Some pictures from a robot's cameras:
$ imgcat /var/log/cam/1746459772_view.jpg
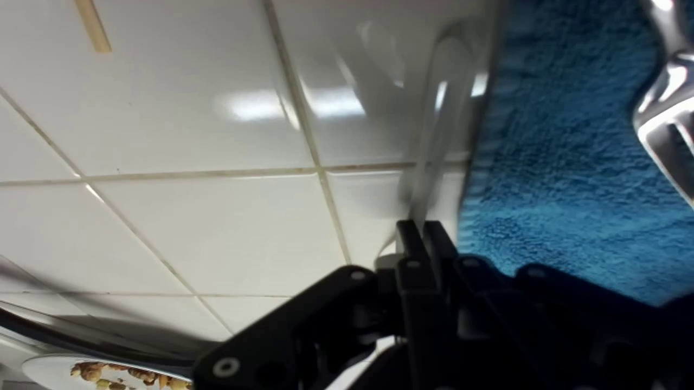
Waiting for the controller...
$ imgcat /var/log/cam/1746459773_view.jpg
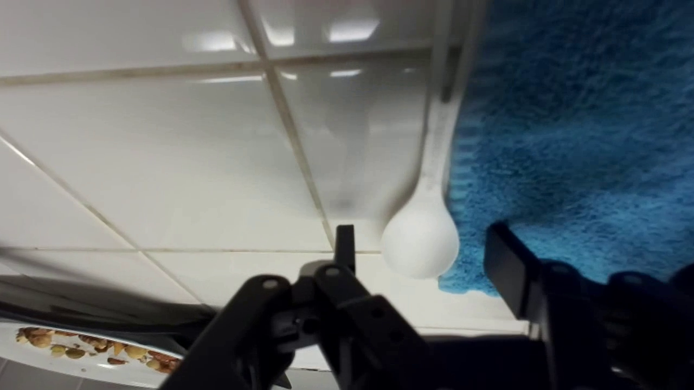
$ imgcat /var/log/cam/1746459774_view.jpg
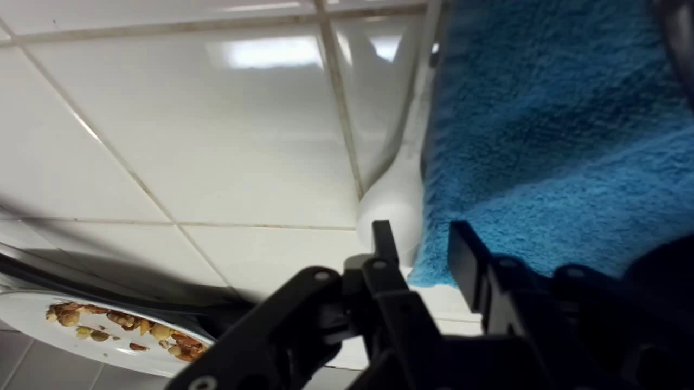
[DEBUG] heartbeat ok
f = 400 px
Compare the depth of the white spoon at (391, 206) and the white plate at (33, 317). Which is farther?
the white plate
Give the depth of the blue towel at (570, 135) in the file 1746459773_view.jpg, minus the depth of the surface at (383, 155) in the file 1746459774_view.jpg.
-1.5 inches
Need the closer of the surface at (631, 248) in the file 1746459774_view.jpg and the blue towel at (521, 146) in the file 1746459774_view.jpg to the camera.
the blue towel at (521, 146) in the file 1746459774_view.jpg
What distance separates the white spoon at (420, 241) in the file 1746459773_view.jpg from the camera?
6.6 inches
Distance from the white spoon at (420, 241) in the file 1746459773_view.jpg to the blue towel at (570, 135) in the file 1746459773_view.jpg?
2.8 inches
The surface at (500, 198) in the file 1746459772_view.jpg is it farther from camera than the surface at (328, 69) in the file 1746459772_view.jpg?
yes
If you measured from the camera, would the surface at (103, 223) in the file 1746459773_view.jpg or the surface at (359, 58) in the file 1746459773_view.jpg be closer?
the surface at (359, 58) in the file 1746459773_view.jpg
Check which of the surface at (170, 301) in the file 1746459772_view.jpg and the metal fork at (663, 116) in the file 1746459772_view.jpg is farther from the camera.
the surface at (170, 301) in the file 1746459772_view.jpg
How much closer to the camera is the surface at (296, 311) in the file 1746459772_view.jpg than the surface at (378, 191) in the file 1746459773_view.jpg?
2.0 inches
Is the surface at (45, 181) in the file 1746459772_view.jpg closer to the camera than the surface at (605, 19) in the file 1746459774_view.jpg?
no
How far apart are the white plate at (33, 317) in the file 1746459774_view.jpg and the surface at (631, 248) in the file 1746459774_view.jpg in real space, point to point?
16.7 inches
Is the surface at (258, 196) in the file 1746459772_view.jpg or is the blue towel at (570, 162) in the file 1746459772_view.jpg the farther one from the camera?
the surface at (258, 196) in the file 1746459772_view.jpg
